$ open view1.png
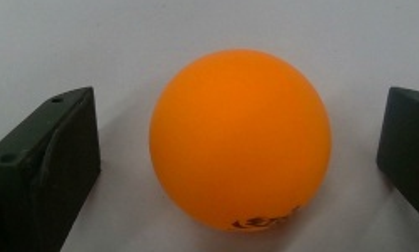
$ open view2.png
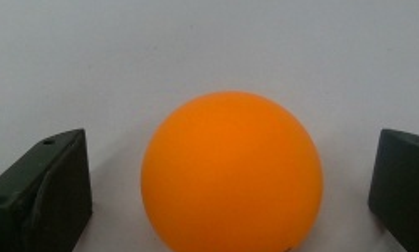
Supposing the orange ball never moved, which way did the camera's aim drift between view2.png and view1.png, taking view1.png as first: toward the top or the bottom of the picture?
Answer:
the top
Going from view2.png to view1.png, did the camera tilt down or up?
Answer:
down
